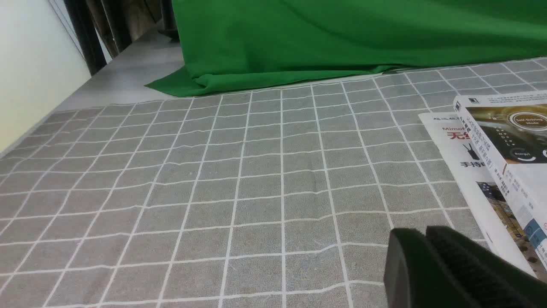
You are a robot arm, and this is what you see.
The depth of the point at column 420, row 154 exceeds that of the point at column 532, row 187 by 11.7 cm.
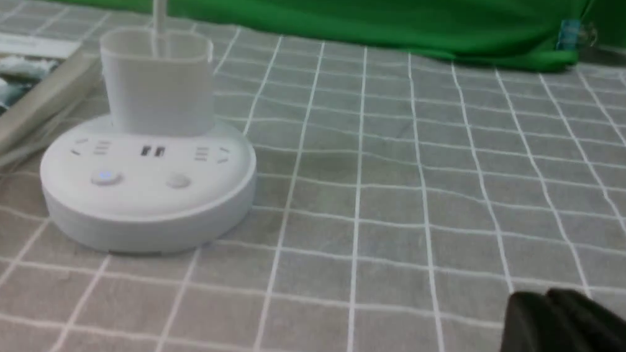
The depth of the point at column 195, row 152 exceeds that of the point at column 158, row 332 by 8.6 cm.
